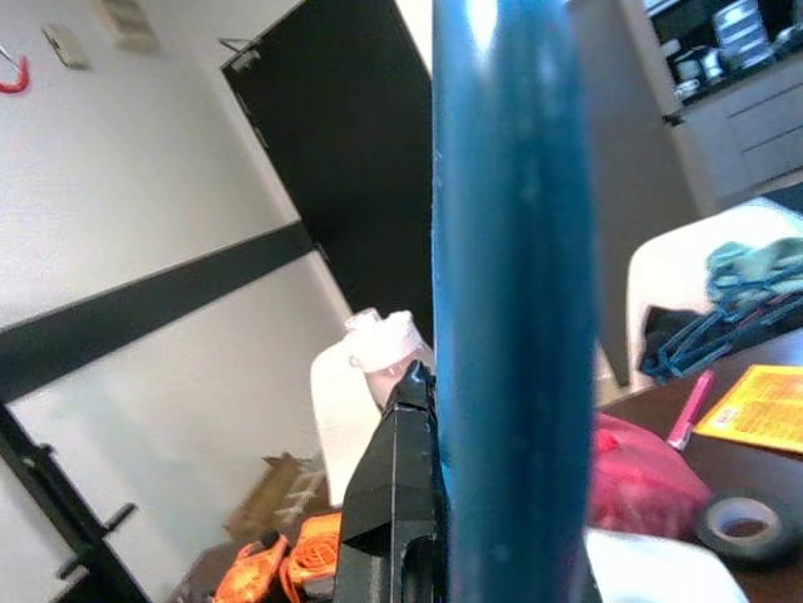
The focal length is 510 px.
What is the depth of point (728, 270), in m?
0.83
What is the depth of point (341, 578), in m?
0.06
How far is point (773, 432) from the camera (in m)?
0.42
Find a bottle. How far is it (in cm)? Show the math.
Pixel: (380, 363)
Edges: (358, 368), (418, 332)
Apparent span = sqrt((418 - 358)^2 + (368 - 332)^2) = 70 px
Actual span ≈ 6.8 cm
Depth = focal length * actual span / apparent span = 510 * 6.8 / 70 = 49.5 cm
